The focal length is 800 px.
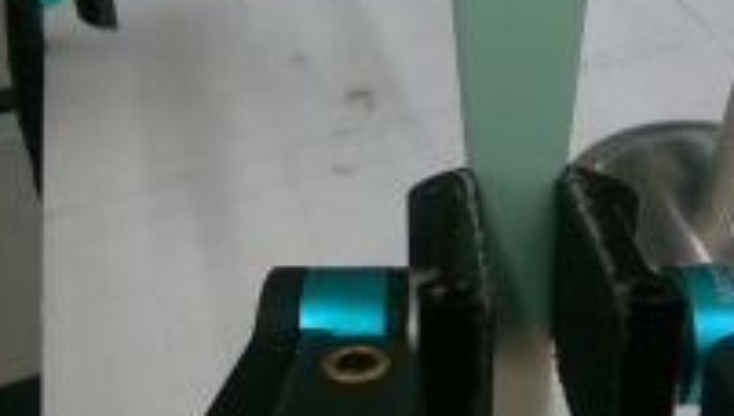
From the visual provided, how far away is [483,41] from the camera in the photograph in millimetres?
83

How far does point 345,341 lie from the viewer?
76mm

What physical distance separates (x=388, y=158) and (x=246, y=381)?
0.33 m

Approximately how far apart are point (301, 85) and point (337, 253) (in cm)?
12.5

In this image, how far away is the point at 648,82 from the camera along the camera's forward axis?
1.377ft

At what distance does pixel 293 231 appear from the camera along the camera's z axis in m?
0.38

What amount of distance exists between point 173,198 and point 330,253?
0.293 ft

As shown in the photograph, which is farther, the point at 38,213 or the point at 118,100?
the point at 38,213

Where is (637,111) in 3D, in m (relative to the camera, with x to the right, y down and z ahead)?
(0.142, -0.051, 0.406)

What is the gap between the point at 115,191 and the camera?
0.41 meters

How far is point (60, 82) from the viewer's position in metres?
0.47

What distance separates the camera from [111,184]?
0.41m

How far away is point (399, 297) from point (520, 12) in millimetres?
33

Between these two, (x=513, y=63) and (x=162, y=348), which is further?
(x=162, y=348)

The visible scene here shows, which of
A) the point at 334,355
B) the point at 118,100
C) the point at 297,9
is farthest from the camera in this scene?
the point at 297,9

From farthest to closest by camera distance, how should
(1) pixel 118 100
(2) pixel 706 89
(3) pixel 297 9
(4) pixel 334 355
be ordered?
(3) pixel 297 9
(1) pixel 118 100
(2) pixel 706 89
(4) pixel 334 355

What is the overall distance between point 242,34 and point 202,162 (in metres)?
0.11

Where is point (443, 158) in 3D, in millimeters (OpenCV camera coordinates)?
(39, -25, 397)

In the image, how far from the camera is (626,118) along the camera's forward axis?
0.40 m

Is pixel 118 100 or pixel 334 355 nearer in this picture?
pixel 334 355

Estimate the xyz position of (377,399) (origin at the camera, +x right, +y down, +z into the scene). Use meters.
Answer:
(0.001, 0.016, 0.067)

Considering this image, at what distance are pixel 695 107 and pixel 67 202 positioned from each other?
323 millimetres

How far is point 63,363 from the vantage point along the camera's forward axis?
0.34 meters
